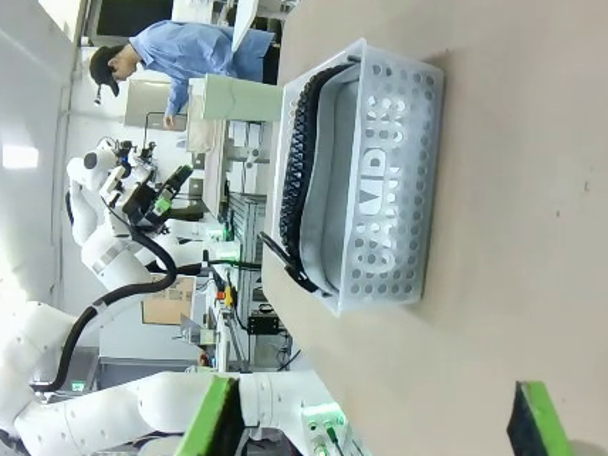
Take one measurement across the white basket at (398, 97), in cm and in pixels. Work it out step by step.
True size: about 19.8 cm
Edge pixels: (341, 312), (367, 46)
Size in the image = sqrt((367 - 341)^2 + (312 - 46)^2) = 267 px
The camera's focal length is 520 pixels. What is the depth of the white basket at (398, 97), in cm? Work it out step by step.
Distance = focal length * true size / size in the image = 520 * 19.8 / 267 = 38.6 cm
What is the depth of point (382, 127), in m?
0.381
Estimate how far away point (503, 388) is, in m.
0.324
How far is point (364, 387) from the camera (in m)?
0.596
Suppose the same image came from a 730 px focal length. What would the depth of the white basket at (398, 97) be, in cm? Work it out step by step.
Distance = focal length * true size / size in the image = 730 * 19.8 / 267 = 54.1 cm
